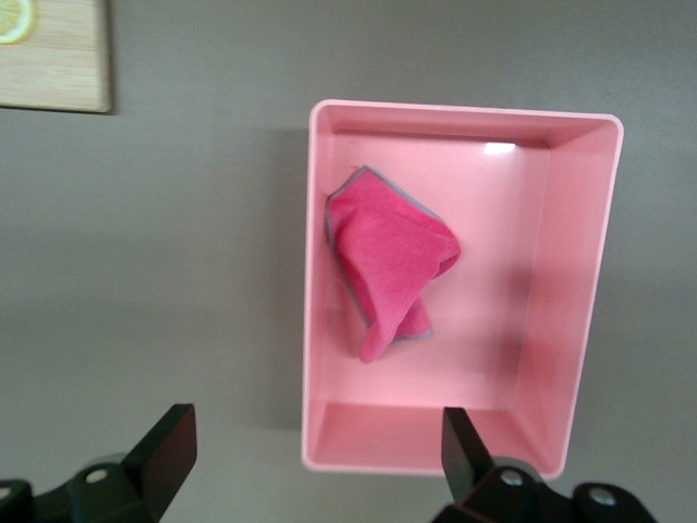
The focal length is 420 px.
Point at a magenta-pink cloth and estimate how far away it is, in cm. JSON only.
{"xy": [390, 256], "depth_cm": 39.6}
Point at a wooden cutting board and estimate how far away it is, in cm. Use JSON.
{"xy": [54, 65], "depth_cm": 39.6}
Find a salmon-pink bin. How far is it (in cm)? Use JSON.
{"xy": [576, 272], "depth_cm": 37.3}
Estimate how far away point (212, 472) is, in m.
0.50
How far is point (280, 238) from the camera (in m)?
0.44
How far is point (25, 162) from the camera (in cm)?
42.4
